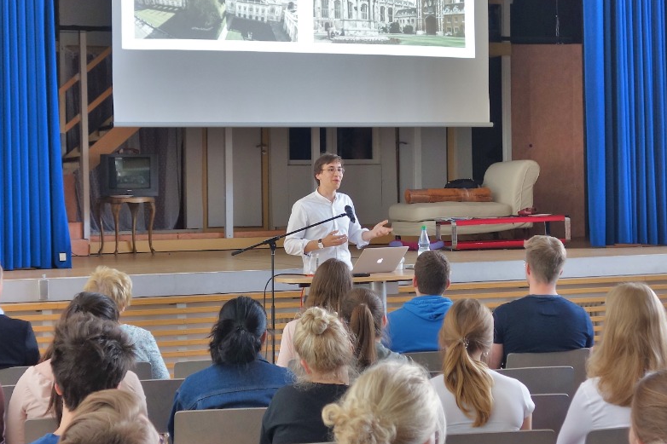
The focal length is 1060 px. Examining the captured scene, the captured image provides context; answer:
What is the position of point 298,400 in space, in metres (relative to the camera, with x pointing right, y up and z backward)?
(-0.10, -0.49, -2.94)

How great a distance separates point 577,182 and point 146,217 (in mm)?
4456

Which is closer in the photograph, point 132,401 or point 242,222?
point 132,401

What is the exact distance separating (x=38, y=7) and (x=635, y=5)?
5.02 meters

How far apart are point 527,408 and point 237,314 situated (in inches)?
38.1

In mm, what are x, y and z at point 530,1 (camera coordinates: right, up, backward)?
(2103, 2353, -11267)

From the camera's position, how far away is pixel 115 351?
8.94ft

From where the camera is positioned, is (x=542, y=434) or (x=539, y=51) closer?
(x=542, y=434)

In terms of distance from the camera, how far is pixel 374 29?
29.1 feet

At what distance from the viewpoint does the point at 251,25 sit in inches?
337

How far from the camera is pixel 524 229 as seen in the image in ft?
32.0

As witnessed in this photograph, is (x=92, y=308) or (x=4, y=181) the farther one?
(x=4, y=181)

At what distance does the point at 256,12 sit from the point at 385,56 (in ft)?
3.94

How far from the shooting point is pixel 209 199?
11053 millimetres

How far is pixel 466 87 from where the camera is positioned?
9.32m

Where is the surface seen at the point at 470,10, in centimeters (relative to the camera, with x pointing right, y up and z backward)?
(119, 184, -921)

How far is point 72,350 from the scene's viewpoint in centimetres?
270

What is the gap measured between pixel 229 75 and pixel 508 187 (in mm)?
2912

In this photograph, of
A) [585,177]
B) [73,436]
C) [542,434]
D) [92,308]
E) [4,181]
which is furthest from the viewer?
[585,177]

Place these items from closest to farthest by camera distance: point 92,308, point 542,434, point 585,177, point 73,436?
point 73,436
point 542,434
point 92,308
point 585,177

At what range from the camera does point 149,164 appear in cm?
1016

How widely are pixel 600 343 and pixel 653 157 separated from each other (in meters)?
6.52

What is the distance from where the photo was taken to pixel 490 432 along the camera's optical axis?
9.24 ft
